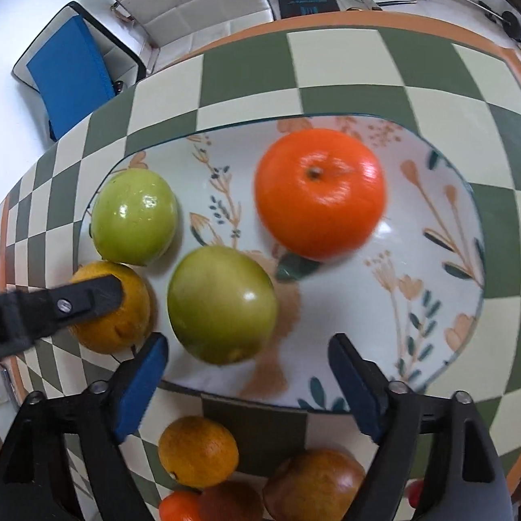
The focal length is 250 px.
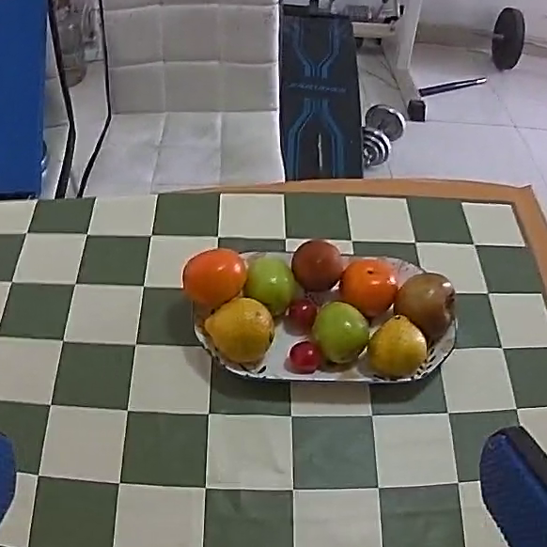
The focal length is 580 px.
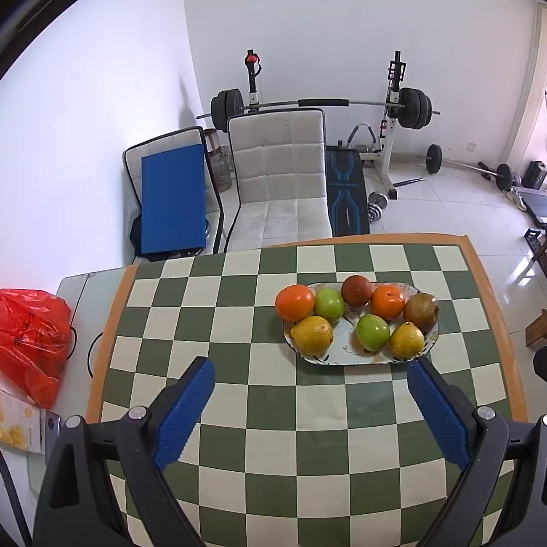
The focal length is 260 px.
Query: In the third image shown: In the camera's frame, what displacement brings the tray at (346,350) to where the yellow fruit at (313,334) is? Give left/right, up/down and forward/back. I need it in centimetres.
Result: Left by 5.6 centimeters, up by 3.5 centimeters, back by 4.2 centimeters.
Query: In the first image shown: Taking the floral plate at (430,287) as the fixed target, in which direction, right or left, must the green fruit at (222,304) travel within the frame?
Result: Right.
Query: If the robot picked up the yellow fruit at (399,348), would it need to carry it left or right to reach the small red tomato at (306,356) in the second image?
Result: Left.
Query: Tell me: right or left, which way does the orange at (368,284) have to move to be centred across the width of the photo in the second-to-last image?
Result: Left.
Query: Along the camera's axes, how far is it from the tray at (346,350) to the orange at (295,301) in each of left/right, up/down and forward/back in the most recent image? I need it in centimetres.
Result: Left by 8.5 centimeters, up by 8.5 centimeters, back by 2.1 centimeters.
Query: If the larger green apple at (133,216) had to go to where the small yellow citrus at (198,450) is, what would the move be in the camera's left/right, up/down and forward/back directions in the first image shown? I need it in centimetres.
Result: Right by 3.1 centimeters, down by 14.4 centimeters, forward by 0.2 centimeters.
